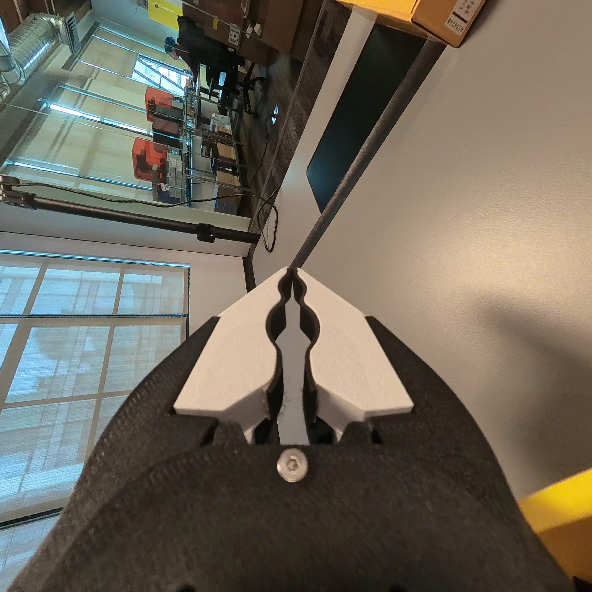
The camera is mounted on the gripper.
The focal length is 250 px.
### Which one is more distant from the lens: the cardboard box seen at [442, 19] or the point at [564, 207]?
cardboard box seen at [442, 19]

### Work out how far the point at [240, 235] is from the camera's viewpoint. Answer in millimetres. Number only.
587

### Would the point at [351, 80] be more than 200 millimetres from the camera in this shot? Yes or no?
Yes.

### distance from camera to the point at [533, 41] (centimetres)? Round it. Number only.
13

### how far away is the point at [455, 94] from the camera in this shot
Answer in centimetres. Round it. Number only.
17

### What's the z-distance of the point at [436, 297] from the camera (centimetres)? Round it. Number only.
18

